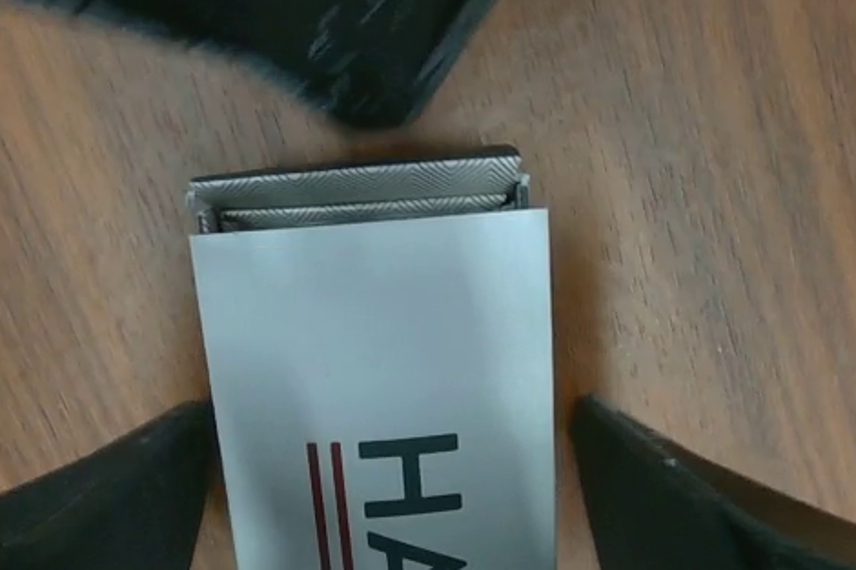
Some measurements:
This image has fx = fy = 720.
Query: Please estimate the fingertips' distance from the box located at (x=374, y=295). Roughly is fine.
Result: 5 centimeters
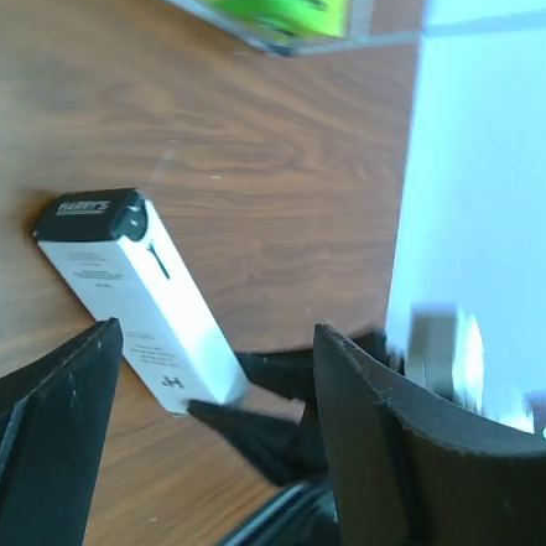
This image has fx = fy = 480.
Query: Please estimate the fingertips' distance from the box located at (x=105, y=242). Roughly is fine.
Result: 10 centimeters
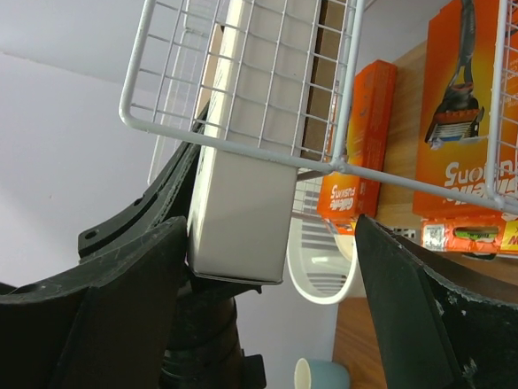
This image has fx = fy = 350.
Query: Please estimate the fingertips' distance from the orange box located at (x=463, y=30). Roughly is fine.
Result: 23 centimeters
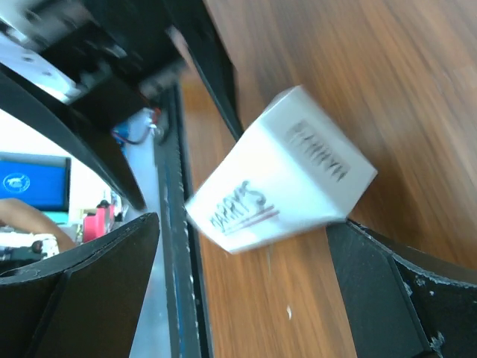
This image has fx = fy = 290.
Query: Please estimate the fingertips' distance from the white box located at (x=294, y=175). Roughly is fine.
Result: 4 centimeters
